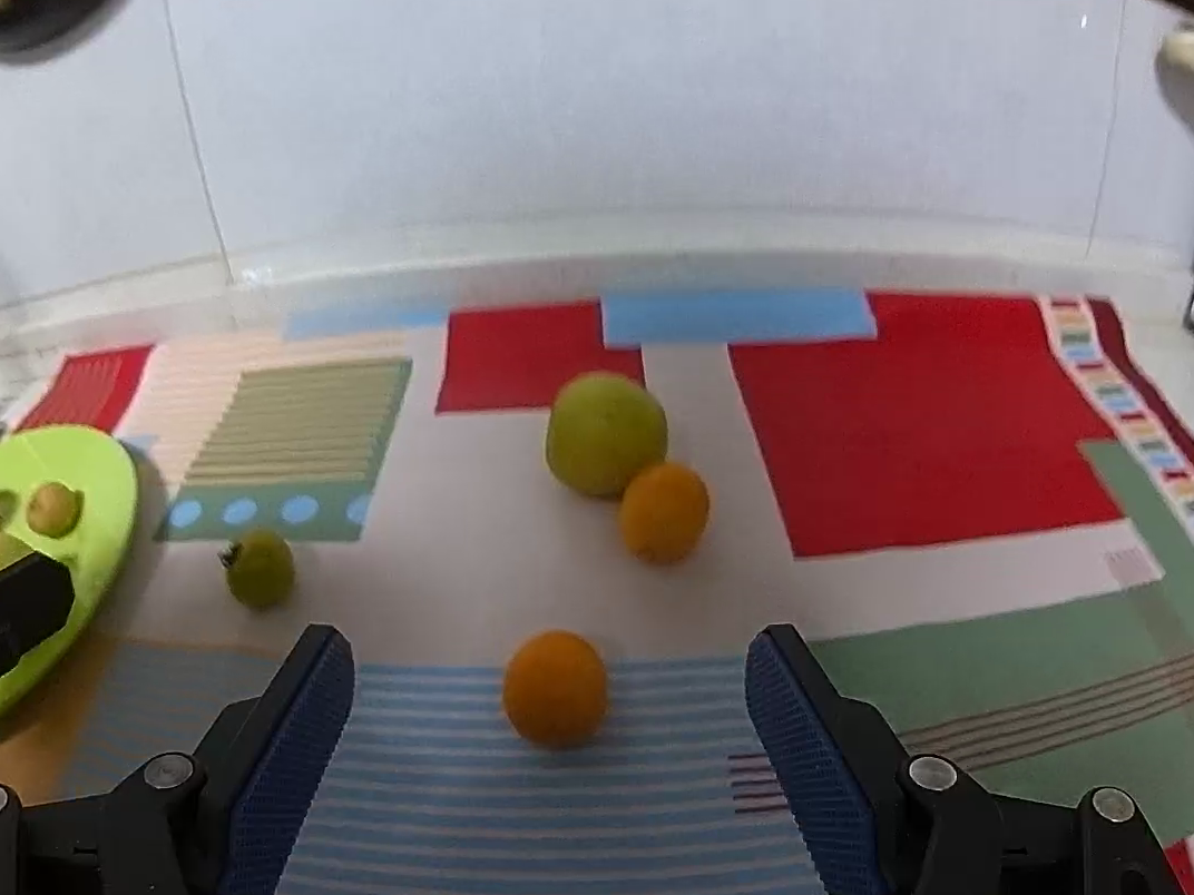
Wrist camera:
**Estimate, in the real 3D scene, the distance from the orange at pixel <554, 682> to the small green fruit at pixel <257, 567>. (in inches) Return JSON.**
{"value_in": 4.8}

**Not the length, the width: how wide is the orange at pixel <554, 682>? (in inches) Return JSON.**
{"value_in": 1.2}

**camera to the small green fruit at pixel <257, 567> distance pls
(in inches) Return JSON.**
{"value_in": 9.4}

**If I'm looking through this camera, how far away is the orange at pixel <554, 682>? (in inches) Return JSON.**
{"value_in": 7.4}

